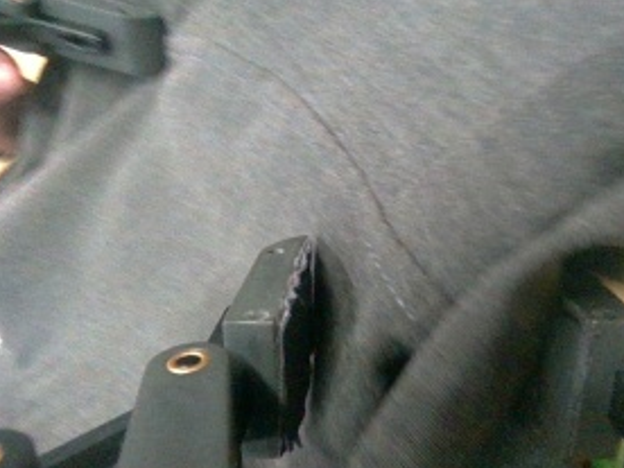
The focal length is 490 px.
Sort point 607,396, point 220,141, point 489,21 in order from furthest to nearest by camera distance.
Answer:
1. point 220,141
2. point 489,21
3. point 607,396

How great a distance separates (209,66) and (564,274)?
0.434ft

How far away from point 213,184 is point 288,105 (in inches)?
1.42

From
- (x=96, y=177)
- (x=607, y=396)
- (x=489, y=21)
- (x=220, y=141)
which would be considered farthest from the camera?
(x=96, y=177)

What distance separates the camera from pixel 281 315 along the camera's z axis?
7.4 cm

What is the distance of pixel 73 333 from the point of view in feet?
0.56

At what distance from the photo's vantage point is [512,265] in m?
0.07

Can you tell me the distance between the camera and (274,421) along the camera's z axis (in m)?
0.07

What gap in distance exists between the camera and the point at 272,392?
0.243 feet

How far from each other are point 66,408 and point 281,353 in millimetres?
127

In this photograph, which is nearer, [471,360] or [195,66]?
[471,360]

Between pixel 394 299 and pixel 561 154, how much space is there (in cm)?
3.5

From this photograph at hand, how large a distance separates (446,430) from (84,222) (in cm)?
14.5

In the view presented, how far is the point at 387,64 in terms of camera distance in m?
0.10

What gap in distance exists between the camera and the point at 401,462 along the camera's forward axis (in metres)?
0.07

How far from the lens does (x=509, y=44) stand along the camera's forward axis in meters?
0.08

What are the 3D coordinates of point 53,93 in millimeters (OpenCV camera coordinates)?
(-102, -55, 208)

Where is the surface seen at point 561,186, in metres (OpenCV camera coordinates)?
(0.038, -0.007, 0.072)

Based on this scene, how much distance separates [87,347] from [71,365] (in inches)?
0.42

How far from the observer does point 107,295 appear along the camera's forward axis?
0.16 metres

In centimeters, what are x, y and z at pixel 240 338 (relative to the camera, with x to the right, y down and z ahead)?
(-1.0, 1.5, 7.3)

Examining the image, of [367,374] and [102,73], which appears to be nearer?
[367,374]
